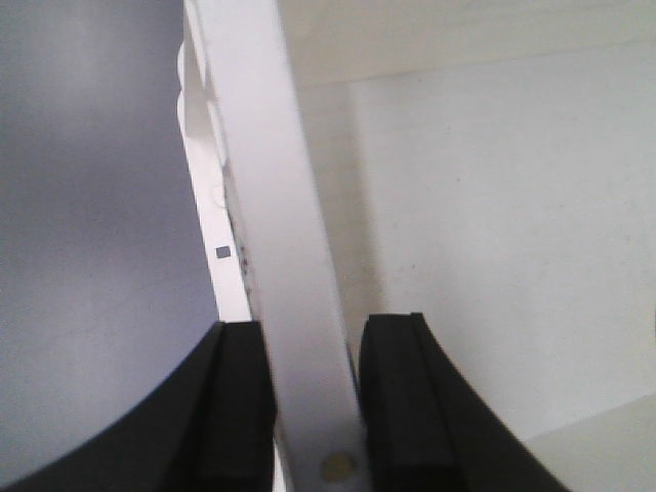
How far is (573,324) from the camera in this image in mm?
353

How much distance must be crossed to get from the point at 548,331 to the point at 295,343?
31.2cm

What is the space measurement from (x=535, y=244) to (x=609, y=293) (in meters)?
0.068

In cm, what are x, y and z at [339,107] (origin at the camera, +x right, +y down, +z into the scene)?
(1.6, -7.7, 33.7)

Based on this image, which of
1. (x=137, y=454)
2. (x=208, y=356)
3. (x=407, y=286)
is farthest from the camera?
(x=407, y=286)

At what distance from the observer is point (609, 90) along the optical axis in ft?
1.248

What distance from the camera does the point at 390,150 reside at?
0.339 m

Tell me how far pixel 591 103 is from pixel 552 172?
6.5 cm

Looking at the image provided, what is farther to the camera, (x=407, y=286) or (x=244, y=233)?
(x=407, y=286)

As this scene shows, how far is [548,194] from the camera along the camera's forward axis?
0.360 meters

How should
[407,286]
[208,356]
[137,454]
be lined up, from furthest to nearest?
[407,286] > [208,356] > [137,454]

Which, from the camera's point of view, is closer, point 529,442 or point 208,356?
point 208,356

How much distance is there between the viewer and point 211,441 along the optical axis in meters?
0.077

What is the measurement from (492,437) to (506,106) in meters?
0.327

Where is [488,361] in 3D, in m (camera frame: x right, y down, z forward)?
(0.114, 0.092, 0.338)

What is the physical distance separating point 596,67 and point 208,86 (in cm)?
37.4

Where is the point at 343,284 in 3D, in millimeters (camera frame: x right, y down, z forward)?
(18, 40, 327)

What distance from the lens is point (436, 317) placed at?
0.336 meters

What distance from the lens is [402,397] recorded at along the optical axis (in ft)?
0.264

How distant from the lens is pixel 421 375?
0.284ft

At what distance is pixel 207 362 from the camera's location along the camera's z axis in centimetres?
9.3

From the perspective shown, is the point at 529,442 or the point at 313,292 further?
the point at 529,442

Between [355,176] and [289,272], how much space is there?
0.826 ft
